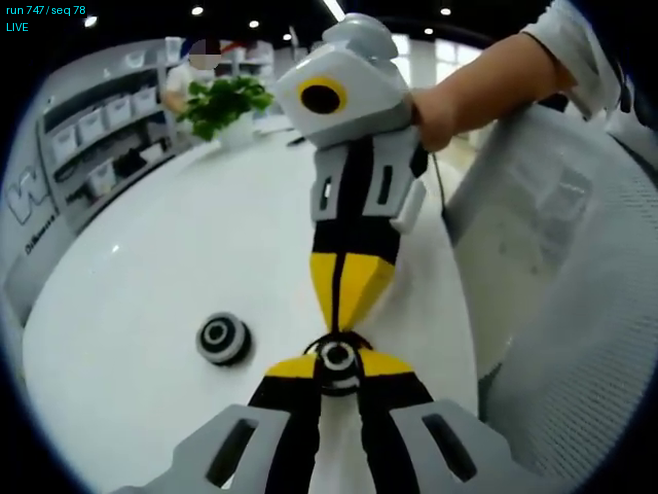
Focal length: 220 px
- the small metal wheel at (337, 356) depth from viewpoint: 12.5 centimetres
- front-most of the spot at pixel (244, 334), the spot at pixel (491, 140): the spot at pixel (244, 334)
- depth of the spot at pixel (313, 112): 11.5 centimetres
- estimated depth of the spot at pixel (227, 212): 30.9 centimetres
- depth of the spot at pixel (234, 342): 13.2 centimetres
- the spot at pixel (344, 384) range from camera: 11.0 centimetres
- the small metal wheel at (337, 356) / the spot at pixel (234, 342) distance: 7.2 centimetres
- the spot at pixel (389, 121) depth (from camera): 11.5 centimetres
